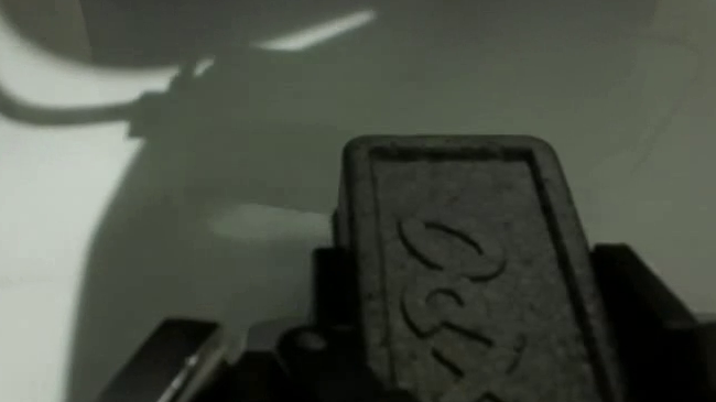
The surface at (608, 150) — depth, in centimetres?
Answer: I'd say 25.7 centimetres.
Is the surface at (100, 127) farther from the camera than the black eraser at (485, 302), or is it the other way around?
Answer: The surface at (100, 127) is further.
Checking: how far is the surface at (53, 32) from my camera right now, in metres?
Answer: Roughly 0.326 metres from the viewpoint.
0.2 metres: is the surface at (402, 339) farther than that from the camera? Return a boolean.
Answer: false
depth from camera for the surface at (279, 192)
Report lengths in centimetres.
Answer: The camera is 24.0 centimetres from the surface at (279, 192).
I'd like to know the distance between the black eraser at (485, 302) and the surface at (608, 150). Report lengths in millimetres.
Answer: ~120 millimetres
